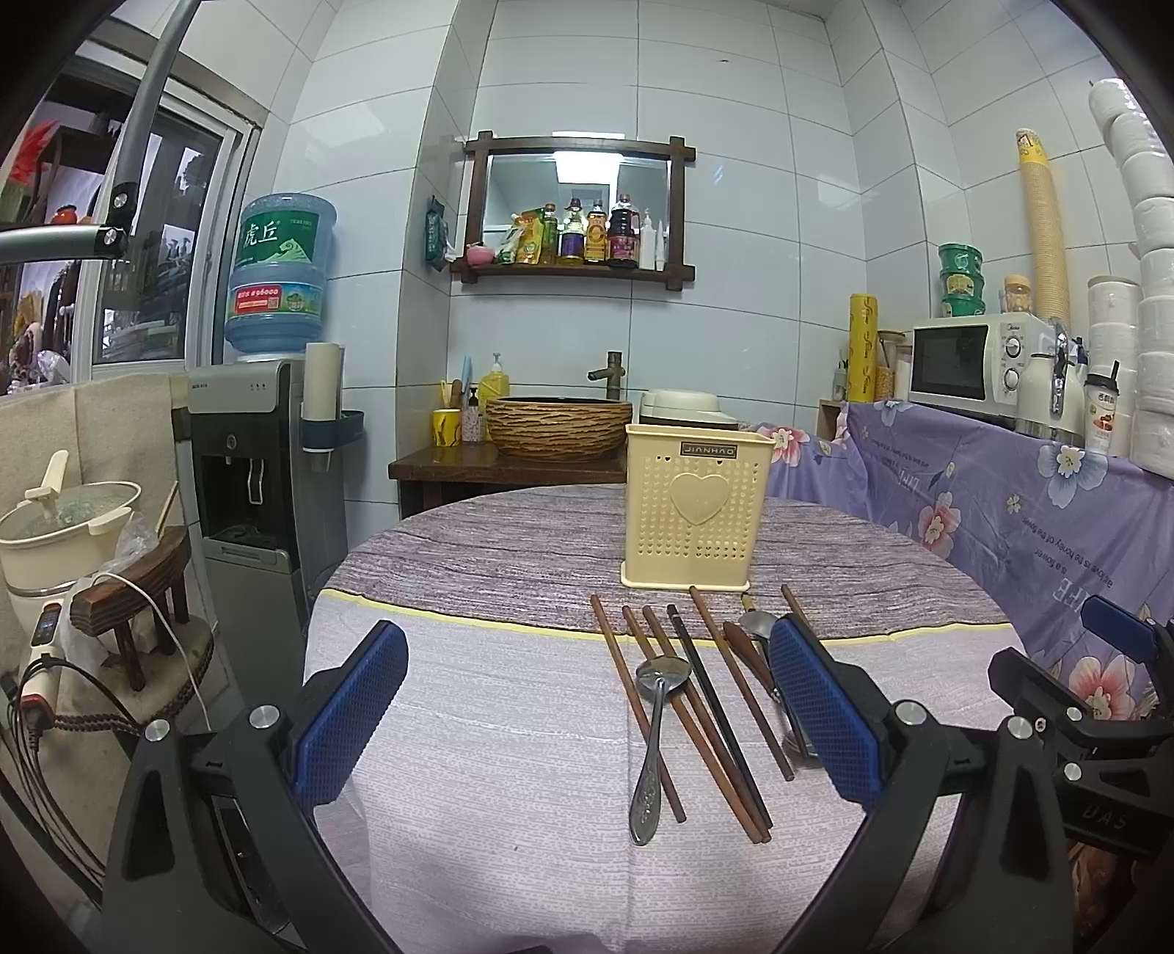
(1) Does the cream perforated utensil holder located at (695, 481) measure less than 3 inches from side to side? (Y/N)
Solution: N
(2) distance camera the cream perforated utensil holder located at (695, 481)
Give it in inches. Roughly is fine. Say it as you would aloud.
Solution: Sixteen inches
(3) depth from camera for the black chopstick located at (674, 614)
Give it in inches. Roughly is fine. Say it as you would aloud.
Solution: Fifteen inches
